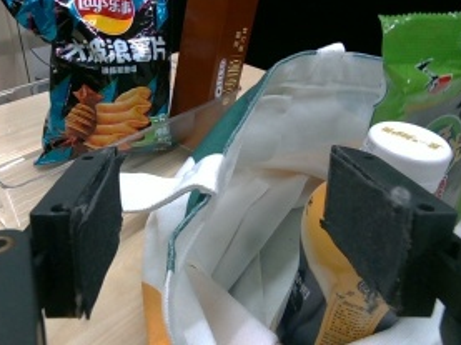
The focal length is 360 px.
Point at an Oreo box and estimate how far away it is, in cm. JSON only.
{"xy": [213, 34], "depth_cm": 34.1}
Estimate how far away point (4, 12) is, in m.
1.477
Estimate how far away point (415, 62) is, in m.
0.176
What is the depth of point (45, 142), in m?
0.365
